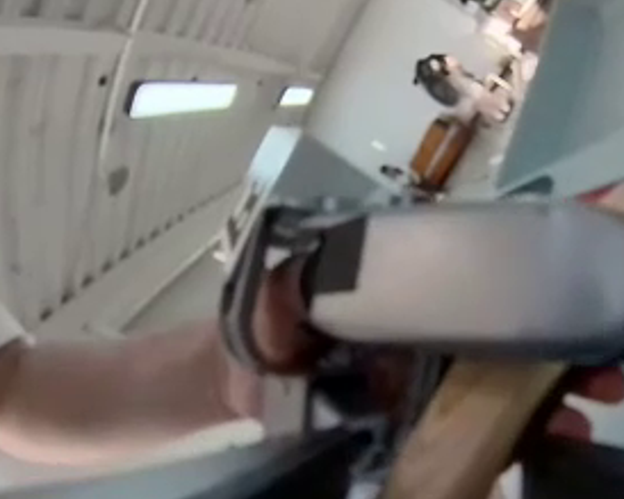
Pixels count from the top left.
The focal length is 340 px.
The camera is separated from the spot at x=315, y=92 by 558.8 cm.
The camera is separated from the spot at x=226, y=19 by 273.1 cm.
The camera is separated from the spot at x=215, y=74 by 314.1 cm.
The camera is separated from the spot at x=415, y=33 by 475.4 cm.
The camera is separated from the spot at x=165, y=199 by 353.1 cm.
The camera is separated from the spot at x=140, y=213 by 320.6 cm.
